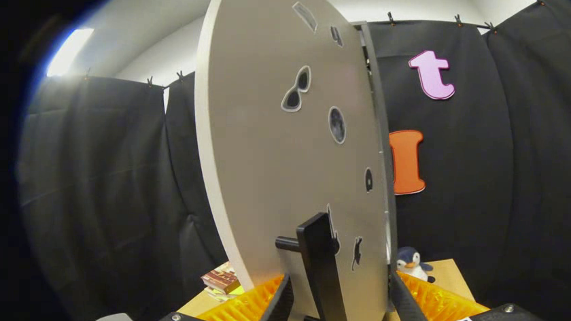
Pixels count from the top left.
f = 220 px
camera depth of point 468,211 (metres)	0.611
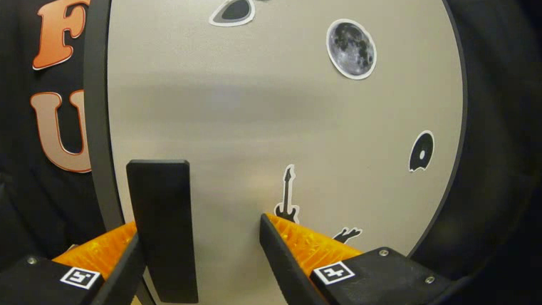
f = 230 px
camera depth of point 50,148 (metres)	0.443
